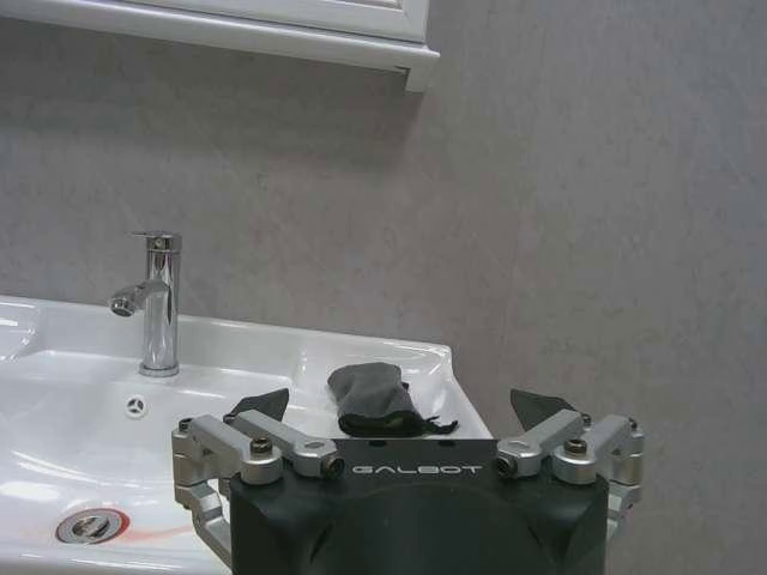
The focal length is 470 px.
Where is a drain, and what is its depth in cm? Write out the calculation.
Position in the image: (91, 526)
Edges: (59, 526), (127, 526)
Span in pixels = 127 − 59 = 68 px
Actual span ≈ 6.7 cm
Depth = focal length × actual span ÷ span in pixels = 470 × 6.7 ÷ 68 = 46.3 cm
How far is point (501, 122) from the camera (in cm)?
66.4
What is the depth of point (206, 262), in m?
0.670
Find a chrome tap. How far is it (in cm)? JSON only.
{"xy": [156, 296], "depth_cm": 58.3}
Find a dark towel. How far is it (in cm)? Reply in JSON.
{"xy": [374, 401], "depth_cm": 51.2}
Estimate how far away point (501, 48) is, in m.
0.650
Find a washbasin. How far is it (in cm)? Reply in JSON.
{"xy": [86, 424], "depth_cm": 55.8}
